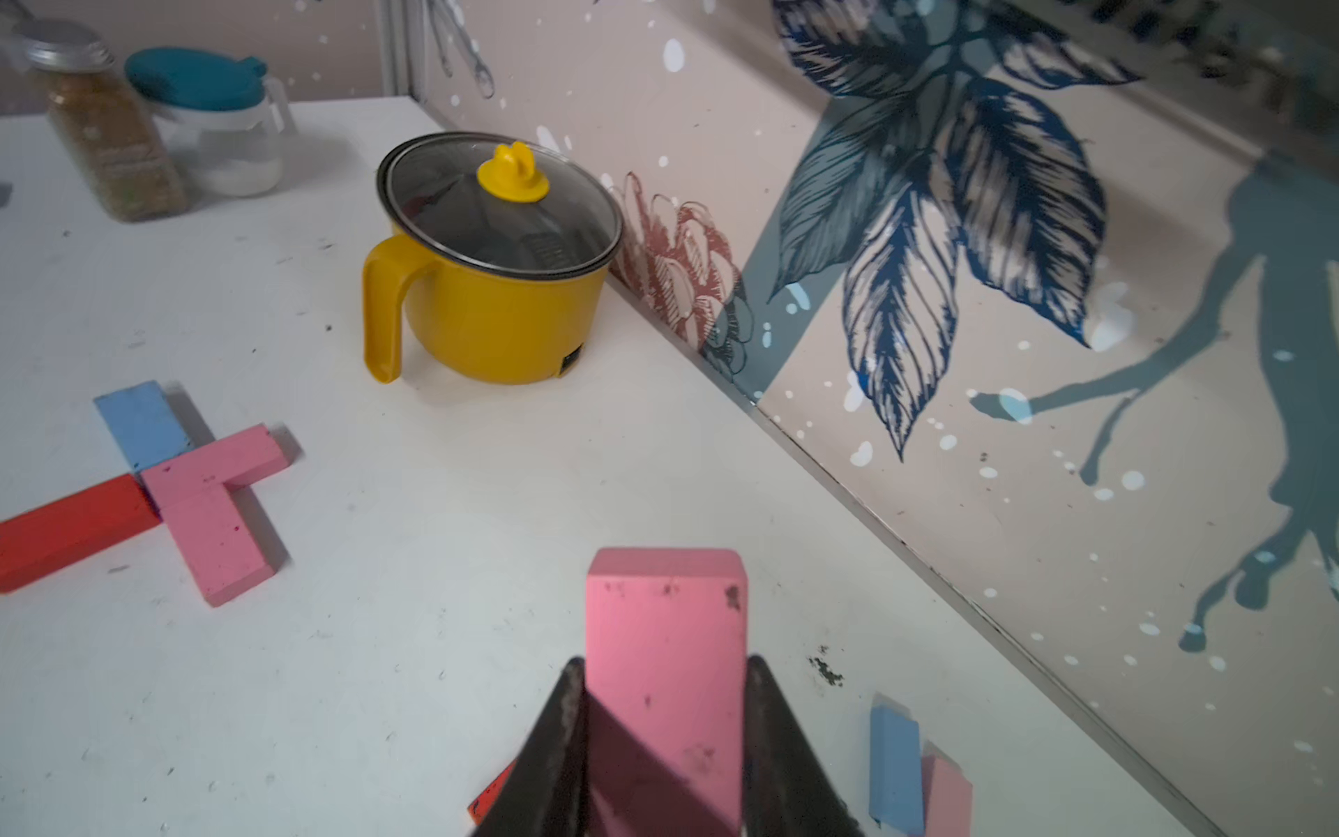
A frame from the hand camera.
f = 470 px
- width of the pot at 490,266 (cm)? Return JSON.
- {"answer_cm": 15.5}
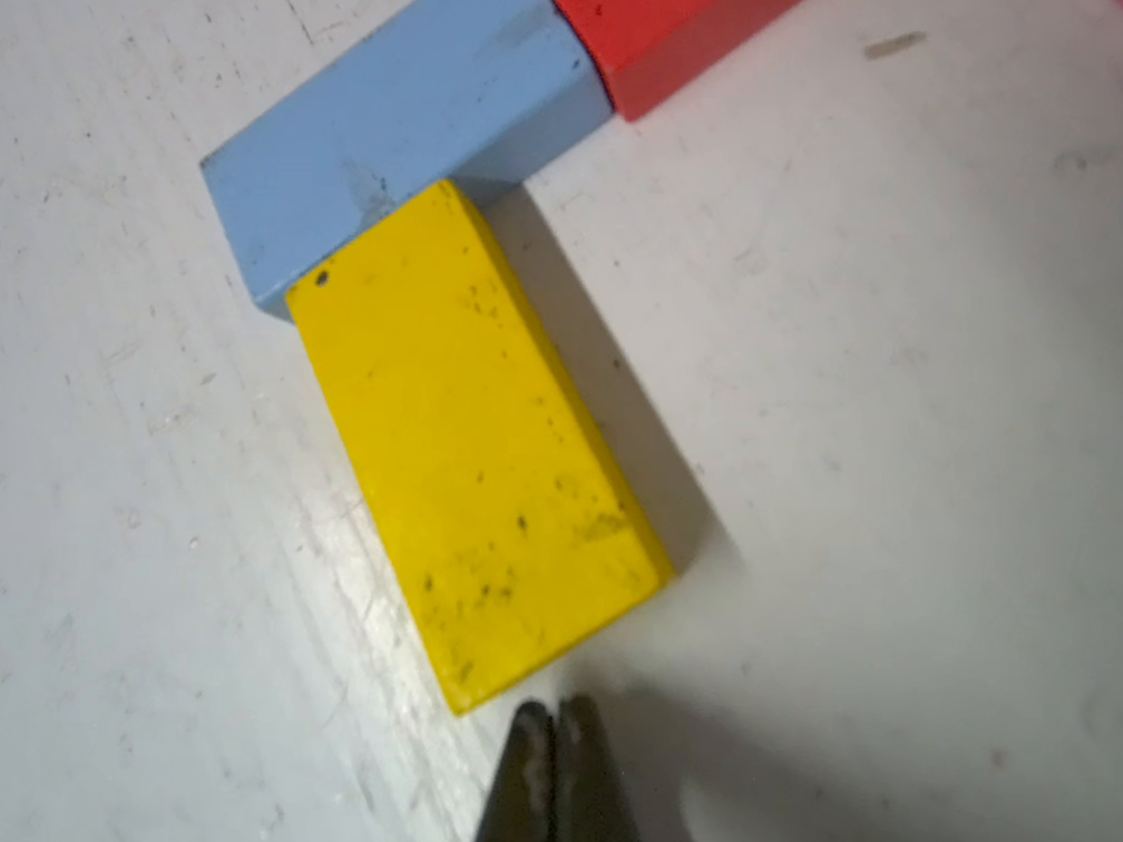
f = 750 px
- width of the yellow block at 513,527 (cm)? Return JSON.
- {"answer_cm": 3.1}
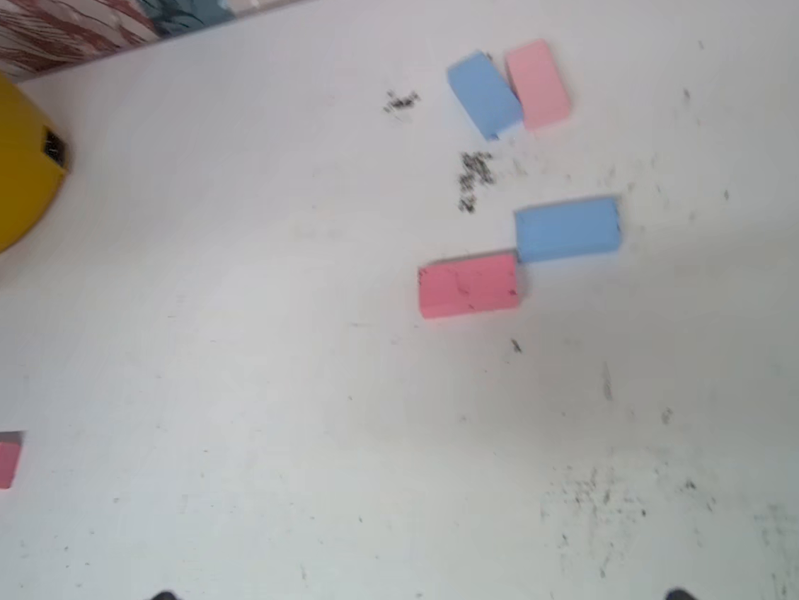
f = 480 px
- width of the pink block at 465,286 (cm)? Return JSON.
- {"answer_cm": 3.2}
